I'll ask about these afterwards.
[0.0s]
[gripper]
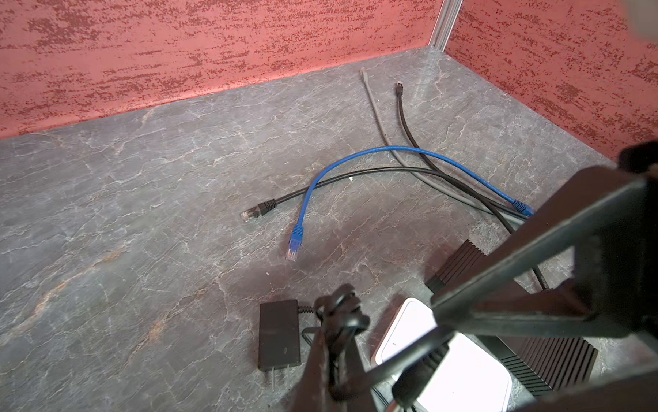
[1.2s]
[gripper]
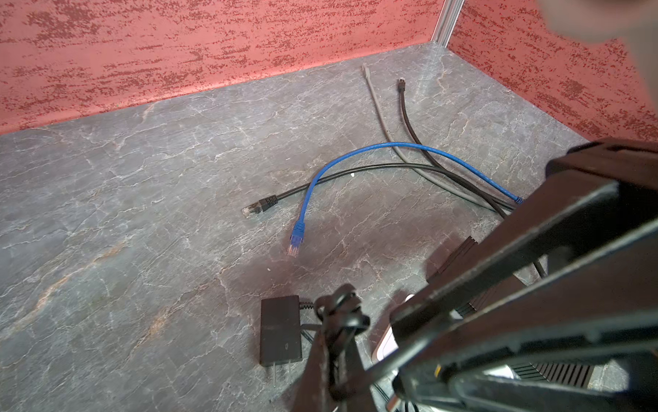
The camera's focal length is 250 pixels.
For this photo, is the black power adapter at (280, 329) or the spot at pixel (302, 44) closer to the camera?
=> the black power adapter at (280, 329)
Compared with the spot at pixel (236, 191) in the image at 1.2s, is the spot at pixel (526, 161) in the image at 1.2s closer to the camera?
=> no
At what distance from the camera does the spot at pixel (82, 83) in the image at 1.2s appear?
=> 38.1 cm
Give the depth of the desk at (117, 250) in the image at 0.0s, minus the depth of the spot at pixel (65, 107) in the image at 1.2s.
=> -11.6 cm
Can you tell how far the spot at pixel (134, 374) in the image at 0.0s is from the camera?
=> 21.6 cm
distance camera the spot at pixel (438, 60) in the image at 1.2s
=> 59.0 cm
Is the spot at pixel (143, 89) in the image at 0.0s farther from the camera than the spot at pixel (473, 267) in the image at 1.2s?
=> yes
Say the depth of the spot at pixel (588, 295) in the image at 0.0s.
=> 9.7 cm
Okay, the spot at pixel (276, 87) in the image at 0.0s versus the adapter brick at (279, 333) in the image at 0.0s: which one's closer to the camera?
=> the adapter brick at (279, 333) in the image at 0.0s
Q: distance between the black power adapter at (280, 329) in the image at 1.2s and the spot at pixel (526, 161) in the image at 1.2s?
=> 45.2 cm
